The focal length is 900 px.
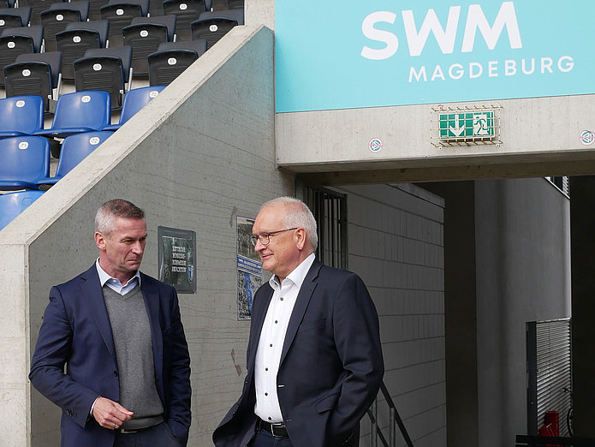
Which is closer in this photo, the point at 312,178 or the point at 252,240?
the point at 252,240

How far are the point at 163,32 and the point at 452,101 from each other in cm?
327

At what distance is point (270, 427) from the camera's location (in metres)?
2.92

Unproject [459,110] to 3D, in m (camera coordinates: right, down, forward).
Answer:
(1.11, -0.77, 6.17)

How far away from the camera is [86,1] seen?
32.7 feet

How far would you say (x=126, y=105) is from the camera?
6488 mm

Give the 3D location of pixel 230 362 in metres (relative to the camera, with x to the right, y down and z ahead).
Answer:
(-0.41, 0.86, 5.57)

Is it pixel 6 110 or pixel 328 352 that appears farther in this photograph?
pixel 6 110

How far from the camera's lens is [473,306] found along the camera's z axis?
11.8 m

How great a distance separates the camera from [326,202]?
301 inches

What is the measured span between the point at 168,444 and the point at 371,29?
4.02m

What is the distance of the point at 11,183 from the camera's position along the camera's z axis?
5.65 metres

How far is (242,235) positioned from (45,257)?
2.26 m

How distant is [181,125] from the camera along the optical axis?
497cm

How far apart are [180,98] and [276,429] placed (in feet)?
8.34

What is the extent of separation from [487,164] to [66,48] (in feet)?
13.9

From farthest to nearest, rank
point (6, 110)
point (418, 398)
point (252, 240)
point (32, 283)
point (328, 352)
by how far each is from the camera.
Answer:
1. point (418, 398)
2. point (6, 110)
3. point (252, 240)
4. point (32, 283)
5. point (328, 352)

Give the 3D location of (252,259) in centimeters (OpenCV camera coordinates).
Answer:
(-30, 24, 597)

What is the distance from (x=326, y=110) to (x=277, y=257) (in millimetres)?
3670

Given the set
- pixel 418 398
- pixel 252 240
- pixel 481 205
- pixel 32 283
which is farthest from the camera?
pixel 481 205

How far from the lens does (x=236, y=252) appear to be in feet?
18.7

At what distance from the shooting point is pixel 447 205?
39.3 ft

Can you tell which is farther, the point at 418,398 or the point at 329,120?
the point at 418,398
